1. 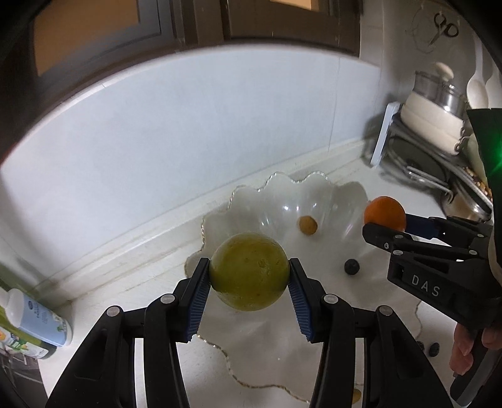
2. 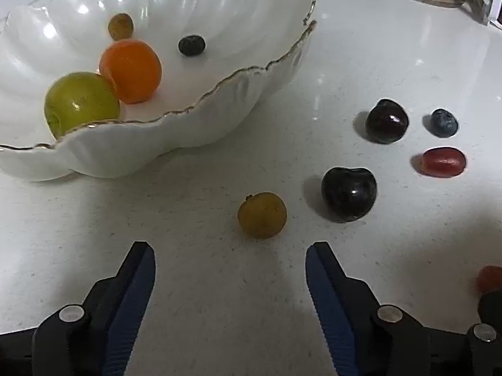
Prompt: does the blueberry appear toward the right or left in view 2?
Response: Right.

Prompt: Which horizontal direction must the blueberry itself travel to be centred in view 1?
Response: Left.

